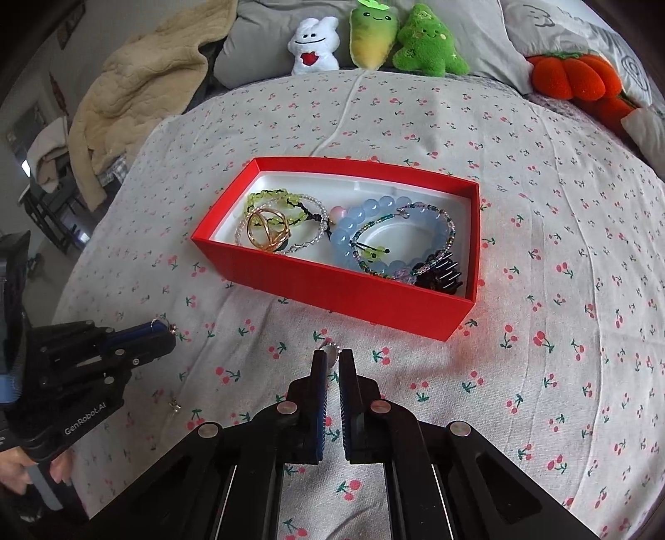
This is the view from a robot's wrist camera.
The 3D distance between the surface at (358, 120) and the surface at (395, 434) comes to 0.349 meters.
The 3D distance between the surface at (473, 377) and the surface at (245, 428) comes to 0.126 meters.
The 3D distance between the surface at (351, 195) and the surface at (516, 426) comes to 0.189 meters.
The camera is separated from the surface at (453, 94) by 0.254 meters.
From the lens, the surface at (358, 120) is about 0.285 meters away.
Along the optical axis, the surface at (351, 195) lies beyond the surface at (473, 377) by 0.044 meters.
